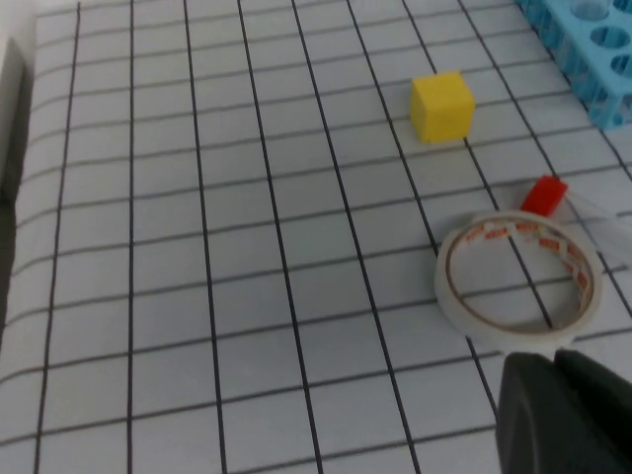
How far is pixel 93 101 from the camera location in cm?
51.2

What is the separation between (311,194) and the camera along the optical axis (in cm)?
43.8

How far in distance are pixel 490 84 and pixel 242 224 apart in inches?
9.56

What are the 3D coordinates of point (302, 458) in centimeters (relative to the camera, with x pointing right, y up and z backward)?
(-0.9, -11.6, -32.5)

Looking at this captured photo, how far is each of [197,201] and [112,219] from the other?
0.201 feet

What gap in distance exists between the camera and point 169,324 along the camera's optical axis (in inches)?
14.85

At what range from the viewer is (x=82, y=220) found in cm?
43.2

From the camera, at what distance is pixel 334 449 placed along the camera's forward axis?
0.327m

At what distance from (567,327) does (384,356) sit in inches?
4.15

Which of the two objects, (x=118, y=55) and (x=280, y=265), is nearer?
(x=280, y=265)

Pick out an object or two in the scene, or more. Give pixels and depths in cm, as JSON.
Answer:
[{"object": "tape roll", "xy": [447, 289], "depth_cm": 36.2}]

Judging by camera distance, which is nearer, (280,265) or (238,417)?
(238,417)

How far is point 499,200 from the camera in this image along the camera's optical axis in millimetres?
426

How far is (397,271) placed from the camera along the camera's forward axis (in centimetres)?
39.4

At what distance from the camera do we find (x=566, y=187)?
1.293 feet

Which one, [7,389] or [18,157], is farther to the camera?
[18,157]

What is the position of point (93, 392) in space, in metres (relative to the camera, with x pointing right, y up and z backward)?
(-0.131, -0.087, -0.352)

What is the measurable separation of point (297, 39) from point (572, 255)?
1.031ft
